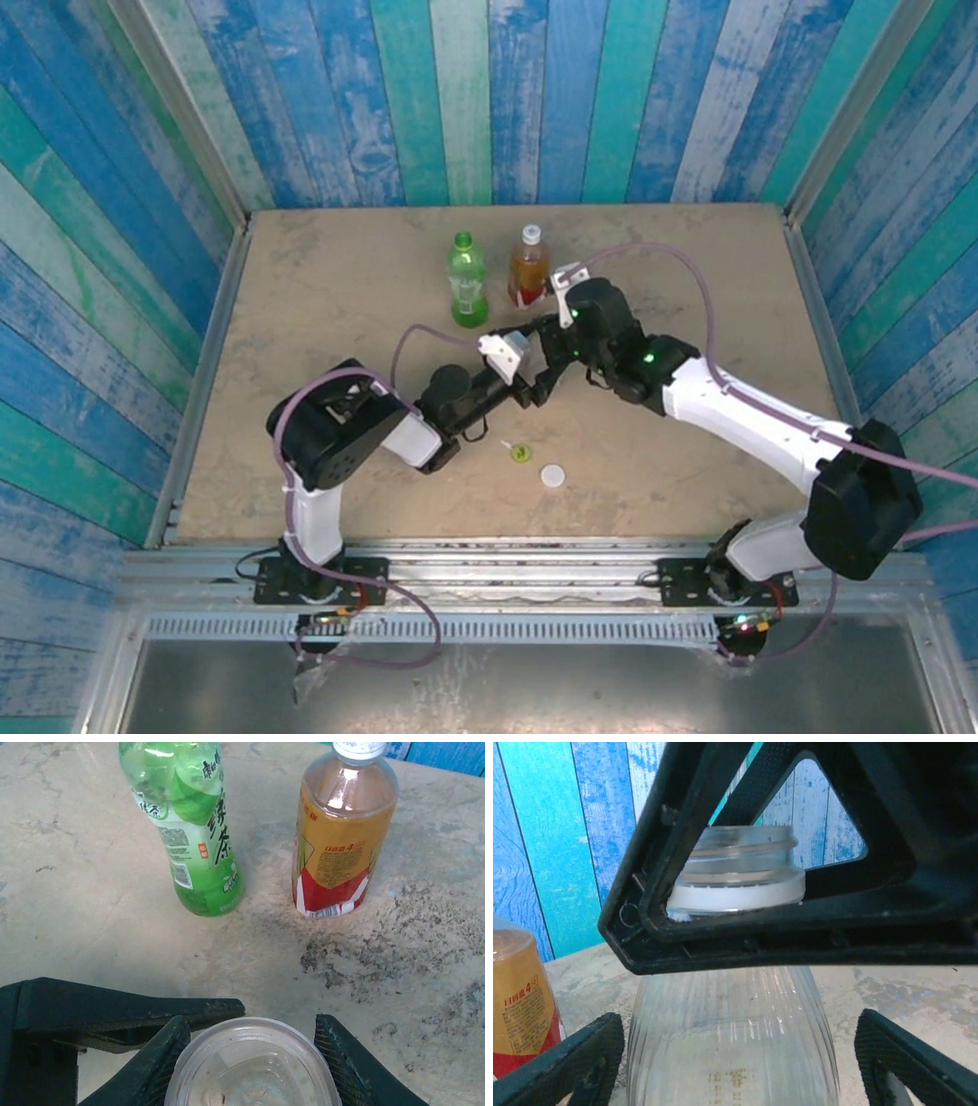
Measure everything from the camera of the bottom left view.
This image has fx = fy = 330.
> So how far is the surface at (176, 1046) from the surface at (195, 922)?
0.264 metres
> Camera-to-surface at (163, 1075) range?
0.070 metres
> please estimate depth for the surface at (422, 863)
0.347 metres
